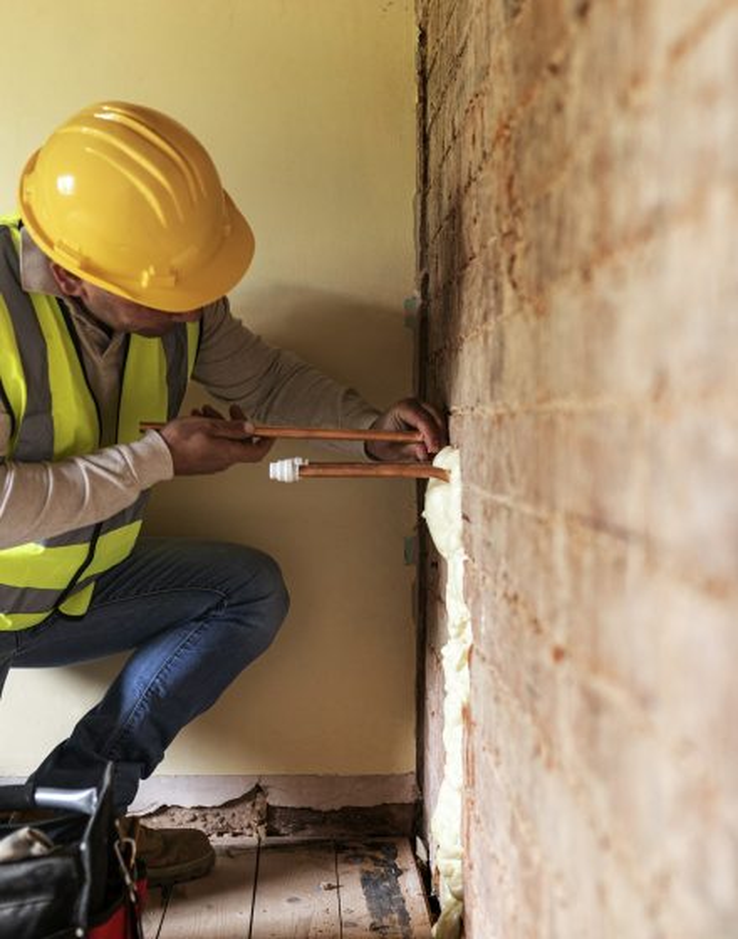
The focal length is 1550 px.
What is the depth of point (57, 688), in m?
2.249
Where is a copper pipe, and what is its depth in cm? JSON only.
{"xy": [321, 431], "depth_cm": 193.5}
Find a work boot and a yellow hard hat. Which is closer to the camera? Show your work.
Work boot: pixel (170, 852), depth ≈ 212.8 cm
Yellow hard hat: pixel (135, 208), depth ≈ 185.3 cm
Comparison: 185.3 < 212.8
Closer to the camera: yellow hard hat
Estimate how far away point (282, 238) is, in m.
2.234
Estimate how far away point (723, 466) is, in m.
1.151
